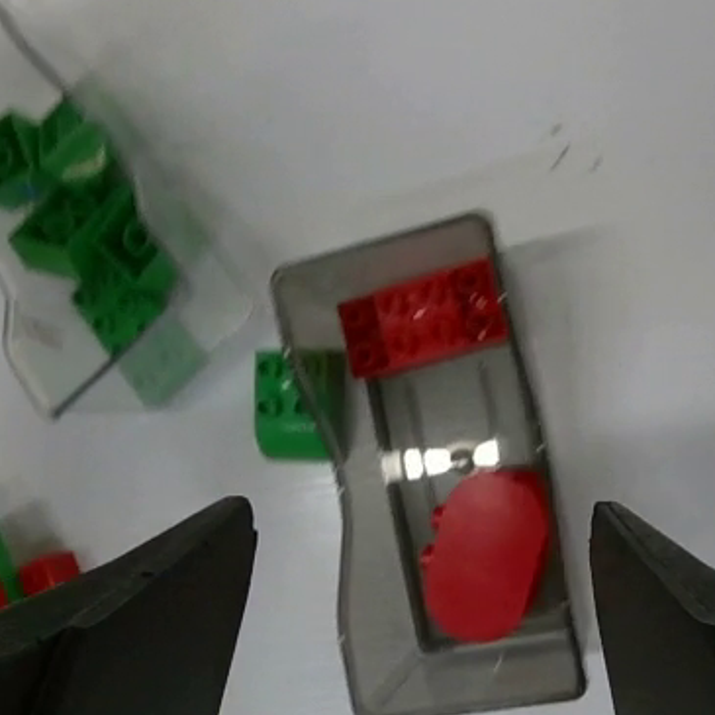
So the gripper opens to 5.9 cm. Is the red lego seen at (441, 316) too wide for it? no
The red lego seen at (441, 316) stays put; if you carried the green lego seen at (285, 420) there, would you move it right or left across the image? right
